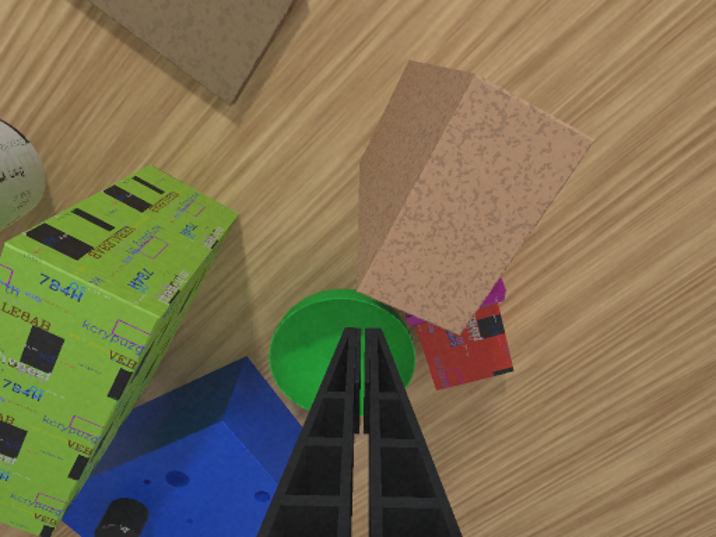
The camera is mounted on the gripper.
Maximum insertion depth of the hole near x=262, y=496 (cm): 0.7
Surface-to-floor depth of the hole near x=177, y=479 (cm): 0.8
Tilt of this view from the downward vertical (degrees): 26
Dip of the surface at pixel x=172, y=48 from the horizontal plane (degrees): 0
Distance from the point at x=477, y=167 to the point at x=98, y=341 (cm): 17.5
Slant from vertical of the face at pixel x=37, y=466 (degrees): 90
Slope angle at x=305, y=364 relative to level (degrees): 48
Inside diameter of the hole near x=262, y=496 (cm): 1.2
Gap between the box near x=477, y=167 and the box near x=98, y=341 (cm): 9.1
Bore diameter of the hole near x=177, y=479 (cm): 1.7
